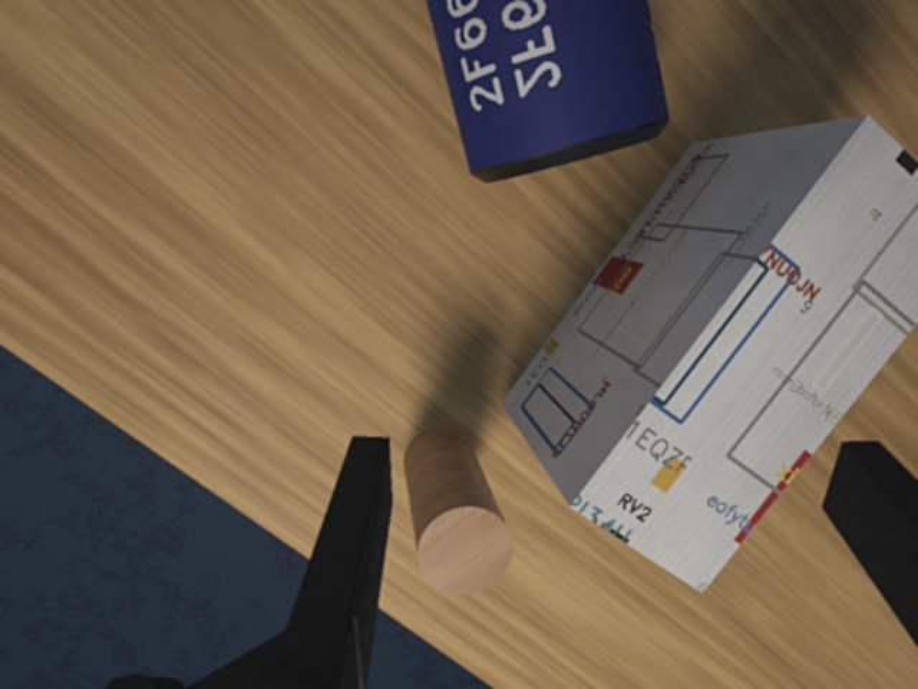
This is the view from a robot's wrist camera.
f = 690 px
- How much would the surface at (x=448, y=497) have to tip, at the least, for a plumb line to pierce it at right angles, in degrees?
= 90
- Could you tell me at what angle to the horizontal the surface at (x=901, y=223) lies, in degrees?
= 0
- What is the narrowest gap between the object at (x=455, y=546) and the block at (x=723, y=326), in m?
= 0.020
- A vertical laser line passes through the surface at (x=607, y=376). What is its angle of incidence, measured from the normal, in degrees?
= 90
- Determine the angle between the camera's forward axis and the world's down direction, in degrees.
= 14
